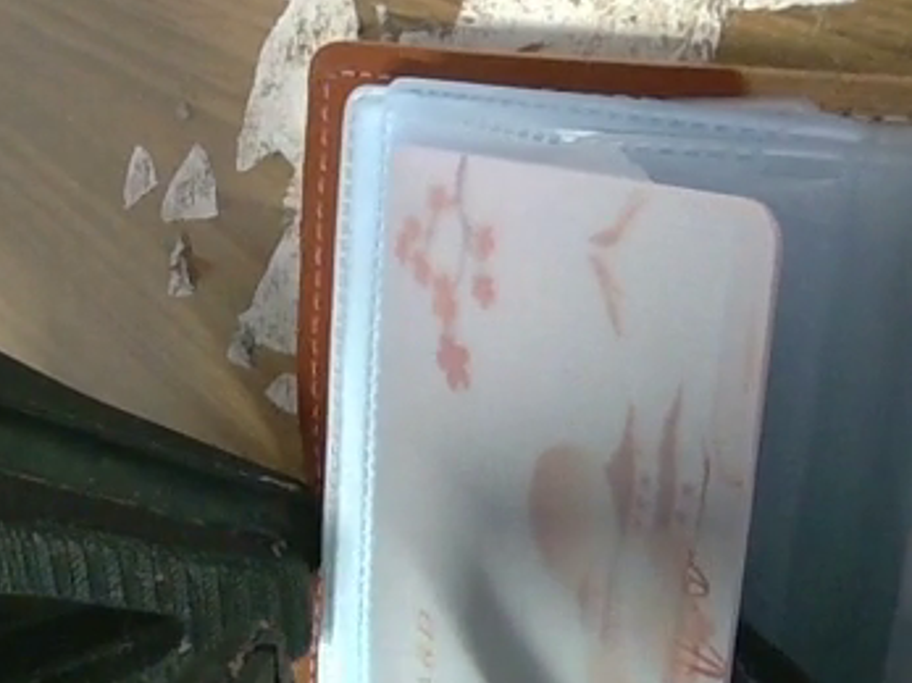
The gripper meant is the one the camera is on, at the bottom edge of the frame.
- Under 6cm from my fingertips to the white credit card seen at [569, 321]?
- yes
